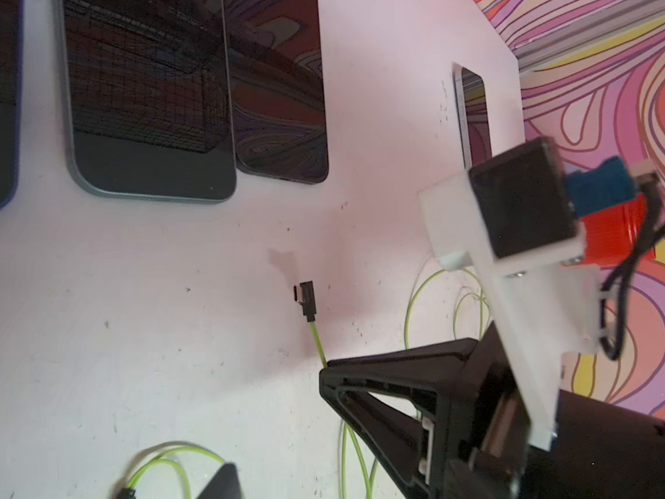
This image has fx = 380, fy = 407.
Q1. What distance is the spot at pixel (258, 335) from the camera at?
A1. 20.5 centimeters

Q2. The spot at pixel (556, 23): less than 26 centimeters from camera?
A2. no

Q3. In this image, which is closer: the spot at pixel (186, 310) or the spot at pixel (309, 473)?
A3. the spot at pixel (186, 310)

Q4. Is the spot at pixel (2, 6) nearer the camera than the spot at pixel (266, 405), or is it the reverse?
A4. the spot at pixel (2, 6)

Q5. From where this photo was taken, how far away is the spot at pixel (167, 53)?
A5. 17.9 centimeters

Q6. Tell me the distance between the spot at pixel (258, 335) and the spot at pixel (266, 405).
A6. 3.5 centimeters

